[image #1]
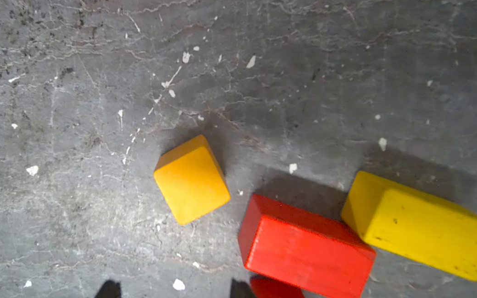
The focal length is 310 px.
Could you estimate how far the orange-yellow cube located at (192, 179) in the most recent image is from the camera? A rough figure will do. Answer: approx. 6 in
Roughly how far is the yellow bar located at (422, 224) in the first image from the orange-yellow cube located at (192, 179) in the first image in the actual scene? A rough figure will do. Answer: approx. 4 in
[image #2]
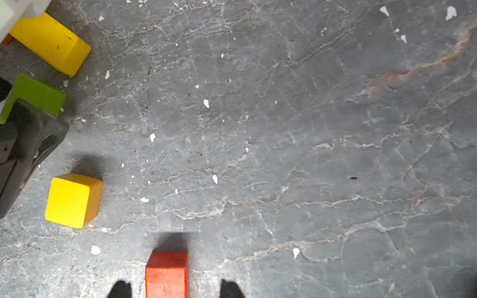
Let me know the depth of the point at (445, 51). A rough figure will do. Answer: approx. 10 in
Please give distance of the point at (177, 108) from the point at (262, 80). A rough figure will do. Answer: approx. 3 in
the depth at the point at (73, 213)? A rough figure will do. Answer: approx. 8 in
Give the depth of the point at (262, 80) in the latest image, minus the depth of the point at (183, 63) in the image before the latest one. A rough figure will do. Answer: 3 in
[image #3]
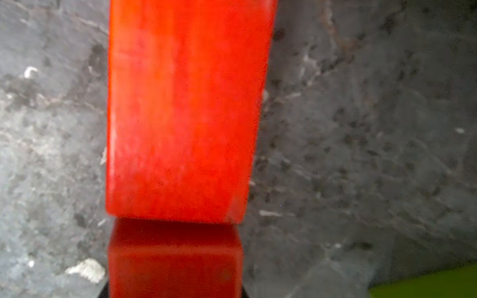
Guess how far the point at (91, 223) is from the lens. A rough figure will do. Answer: approx. 4 in
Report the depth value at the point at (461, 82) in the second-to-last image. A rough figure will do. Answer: approx. 10 in
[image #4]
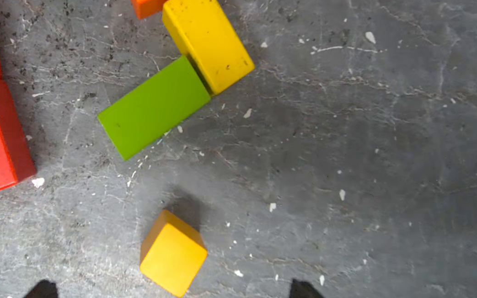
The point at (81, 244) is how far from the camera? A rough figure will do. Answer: approx. 7 in
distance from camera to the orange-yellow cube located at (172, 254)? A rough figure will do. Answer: approx. 7 in
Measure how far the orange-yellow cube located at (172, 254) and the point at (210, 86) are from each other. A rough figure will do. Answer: approx. 4 in
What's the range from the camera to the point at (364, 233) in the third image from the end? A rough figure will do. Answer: approx. 10 in
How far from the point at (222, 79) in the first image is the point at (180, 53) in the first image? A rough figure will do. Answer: approx. 1 in
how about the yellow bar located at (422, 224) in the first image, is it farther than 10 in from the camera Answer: nope
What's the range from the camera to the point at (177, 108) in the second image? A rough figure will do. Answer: approx. 10 in
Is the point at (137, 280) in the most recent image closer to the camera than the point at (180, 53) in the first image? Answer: nope
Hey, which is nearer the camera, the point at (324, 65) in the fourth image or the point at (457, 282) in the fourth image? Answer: the point at (324, 65) in the fourth image
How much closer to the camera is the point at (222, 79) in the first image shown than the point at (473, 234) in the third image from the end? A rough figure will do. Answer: 4 in
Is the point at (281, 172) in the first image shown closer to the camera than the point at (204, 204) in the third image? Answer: nope
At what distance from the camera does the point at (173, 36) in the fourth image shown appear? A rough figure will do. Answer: approx. 7 in
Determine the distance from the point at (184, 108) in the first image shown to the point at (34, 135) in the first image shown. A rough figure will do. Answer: approx. 4 in
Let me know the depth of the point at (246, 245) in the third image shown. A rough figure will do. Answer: approx. 4 in
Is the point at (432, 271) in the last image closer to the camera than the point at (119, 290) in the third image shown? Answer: nope
